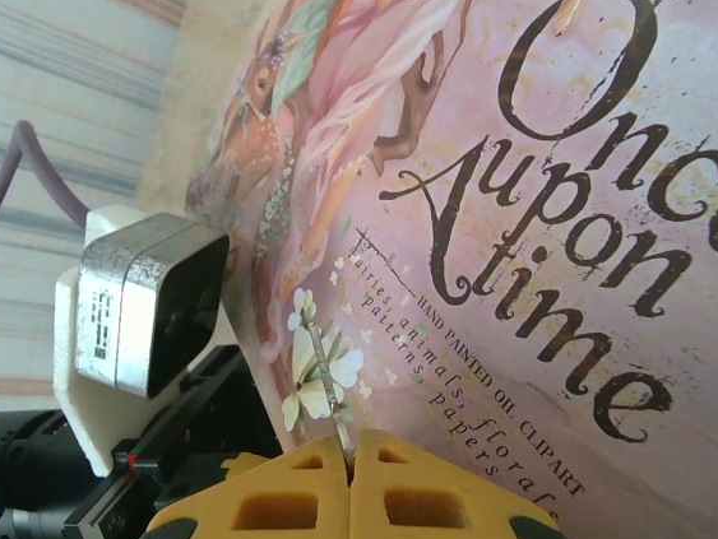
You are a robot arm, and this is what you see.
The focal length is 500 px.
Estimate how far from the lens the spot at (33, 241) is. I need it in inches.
~24.0 inches
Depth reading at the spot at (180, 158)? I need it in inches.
~19.3 inches
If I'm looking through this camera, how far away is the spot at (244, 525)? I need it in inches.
~2.7 inches
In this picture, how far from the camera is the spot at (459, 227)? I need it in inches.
~3.9 inches
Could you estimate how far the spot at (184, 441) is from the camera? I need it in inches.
~5.9 inches
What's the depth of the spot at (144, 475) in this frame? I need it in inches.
~5.4 inches
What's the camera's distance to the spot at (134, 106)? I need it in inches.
~24.6 inches
